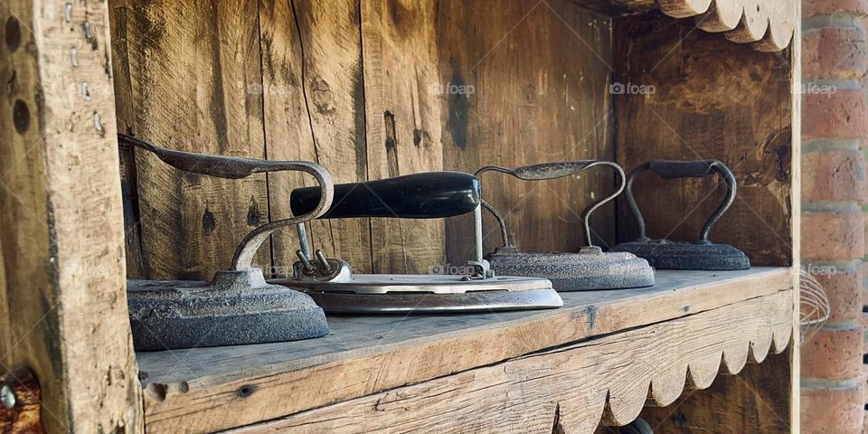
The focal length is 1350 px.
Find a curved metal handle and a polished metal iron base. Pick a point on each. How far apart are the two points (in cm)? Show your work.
Curved metal handle: at (240, 172), depth ≈ 76.8 cm
Polished metal iron base: at (426, 293), depth ≈ 87.0 cm
Offset across the image ≈ 12.9 cm
Depth offset = 87.0 − 76.8 = 10.2 cm
Total distance = √(offset across the image² + depth offset²) = √(12.9² + 10.2²) = 16.4 cm
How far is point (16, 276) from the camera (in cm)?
63.6
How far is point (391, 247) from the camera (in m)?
1.12
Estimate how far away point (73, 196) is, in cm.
62.7
